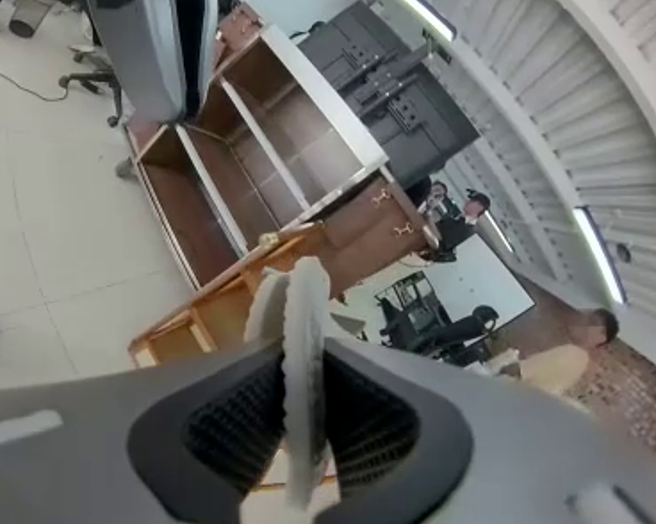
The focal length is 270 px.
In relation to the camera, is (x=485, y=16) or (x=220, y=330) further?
(x=485, y=16)

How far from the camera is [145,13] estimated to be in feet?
0.19

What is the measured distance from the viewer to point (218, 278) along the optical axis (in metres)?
0.67

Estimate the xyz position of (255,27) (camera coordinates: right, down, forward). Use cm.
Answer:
(-28.4, -93.1, 79.9)

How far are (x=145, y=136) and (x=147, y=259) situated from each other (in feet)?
2.01

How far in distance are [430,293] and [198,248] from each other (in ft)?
9.47

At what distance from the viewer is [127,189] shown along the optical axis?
113.5cm

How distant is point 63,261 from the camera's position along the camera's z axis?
744 millimetres

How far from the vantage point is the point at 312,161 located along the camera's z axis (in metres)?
1.26

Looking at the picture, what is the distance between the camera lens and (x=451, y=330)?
192.0cm

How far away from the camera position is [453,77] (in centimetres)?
322.9

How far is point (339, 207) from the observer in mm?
879

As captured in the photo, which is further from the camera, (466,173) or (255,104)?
(466,173)

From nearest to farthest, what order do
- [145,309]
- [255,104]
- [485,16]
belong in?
[145,309] < [255,104] < [485,16]

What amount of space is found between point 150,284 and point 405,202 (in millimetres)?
1091

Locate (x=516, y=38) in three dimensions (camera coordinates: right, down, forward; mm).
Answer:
(1858, -1989, 1718)

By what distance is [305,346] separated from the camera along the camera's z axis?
0.339ft

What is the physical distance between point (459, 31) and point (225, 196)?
11.130 feet

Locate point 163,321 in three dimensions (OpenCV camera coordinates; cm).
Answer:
(-50.6, 20.4, 76.4)

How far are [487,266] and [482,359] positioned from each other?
59.51 inches

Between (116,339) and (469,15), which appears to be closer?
(116,339)

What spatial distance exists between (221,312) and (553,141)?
11.828 ft

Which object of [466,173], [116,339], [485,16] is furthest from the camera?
[466,173]
